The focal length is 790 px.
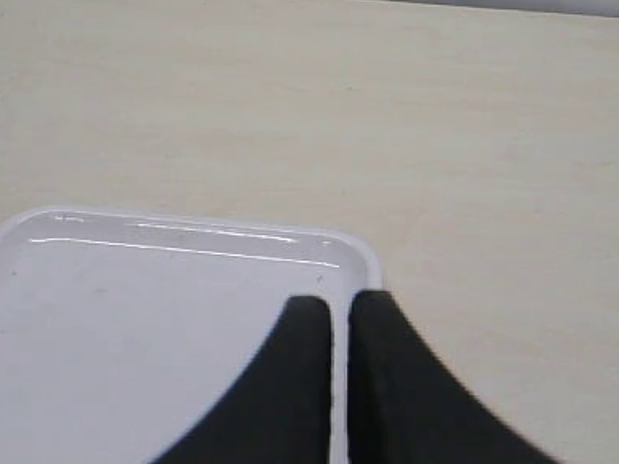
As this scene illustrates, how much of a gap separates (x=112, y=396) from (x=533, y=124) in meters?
0.32

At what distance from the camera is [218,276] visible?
40.8 cm

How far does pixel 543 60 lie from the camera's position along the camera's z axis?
1.952ft

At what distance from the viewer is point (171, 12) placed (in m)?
0.62

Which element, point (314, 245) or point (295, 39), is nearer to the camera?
point (314, 245)

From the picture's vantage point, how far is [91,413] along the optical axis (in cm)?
34.7

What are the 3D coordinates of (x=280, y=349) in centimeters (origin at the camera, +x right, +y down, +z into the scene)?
(-0.3, 1.4, 9.7)

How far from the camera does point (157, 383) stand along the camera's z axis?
359mm

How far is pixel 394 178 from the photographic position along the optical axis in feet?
1.55

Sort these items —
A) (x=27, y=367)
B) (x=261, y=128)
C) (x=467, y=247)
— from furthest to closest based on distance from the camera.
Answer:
(x=261, y=128) > (x=467, y=247) > (x=27, y=367)

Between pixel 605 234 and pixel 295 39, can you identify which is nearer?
pixel 605 234

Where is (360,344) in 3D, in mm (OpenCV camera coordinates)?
(6, 14, 100)

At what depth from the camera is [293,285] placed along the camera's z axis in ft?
1.33

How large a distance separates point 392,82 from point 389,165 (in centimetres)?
10.2

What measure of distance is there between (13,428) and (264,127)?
0.791ft

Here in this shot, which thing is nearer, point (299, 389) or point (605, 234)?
point (299, 389)

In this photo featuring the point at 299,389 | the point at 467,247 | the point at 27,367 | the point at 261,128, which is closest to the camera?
the point at 299,389

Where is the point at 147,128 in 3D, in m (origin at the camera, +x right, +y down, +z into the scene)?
(-0.103, -0.066, 0.498)

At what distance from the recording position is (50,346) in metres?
0.37

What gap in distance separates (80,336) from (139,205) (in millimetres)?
91

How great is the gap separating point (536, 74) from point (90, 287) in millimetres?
360

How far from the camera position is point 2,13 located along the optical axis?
0.61 meters

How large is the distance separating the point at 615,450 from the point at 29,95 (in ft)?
1.33
